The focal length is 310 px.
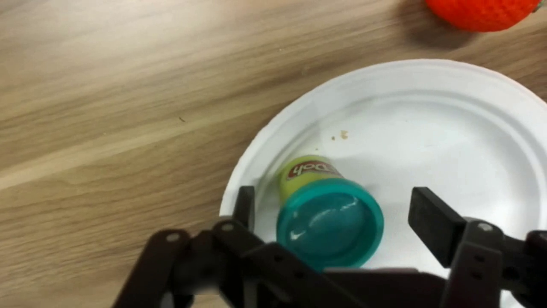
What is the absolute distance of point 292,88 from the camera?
177mm

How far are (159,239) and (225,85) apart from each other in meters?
0.098

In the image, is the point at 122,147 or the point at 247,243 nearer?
the point at 247,243

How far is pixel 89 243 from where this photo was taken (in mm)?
210

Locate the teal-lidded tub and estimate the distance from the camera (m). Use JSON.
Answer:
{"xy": [331, 223], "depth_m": 0.149}

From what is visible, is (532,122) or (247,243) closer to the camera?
(247,243)

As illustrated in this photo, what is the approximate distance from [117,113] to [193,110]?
0.043 m

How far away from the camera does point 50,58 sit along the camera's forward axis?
0.554ft

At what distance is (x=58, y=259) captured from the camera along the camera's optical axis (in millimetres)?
214

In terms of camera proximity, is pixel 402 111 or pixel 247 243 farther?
pixel 402 111

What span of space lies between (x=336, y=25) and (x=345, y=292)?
0.137 meters

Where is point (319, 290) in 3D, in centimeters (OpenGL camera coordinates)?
(1.1, -3.3, -7.8)

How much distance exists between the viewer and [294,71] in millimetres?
174

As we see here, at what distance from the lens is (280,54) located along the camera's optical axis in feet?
0.559

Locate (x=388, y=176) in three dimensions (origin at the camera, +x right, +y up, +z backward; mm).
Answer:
(71, -13, -196)

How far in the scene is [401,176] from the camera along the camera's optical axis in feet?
0.644

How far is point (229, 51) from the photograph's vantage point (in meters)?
0.169

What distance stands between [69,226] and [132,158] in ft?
0.221
